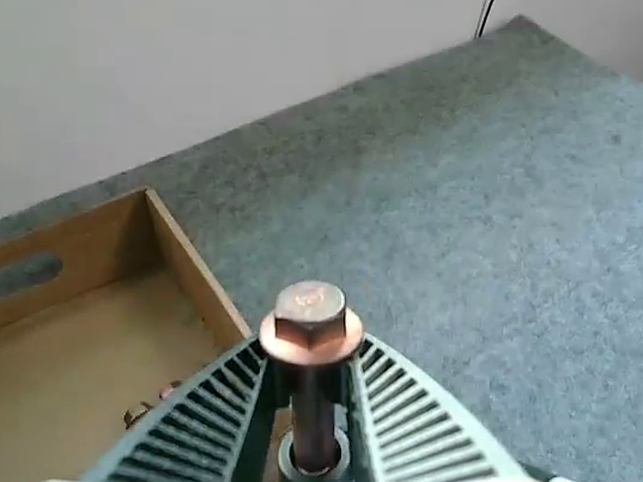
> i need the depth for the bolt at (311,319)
The depth is 111 mm.
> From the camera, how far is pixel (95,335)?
I'd estimate 322 mm.
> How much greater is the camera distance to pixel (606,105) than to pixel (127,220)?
That's about 194 mm.
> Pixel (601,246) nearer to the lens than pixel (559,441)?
No
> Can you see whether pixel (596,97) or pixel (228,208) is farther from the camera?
Pixel (596,97), it's more distant.
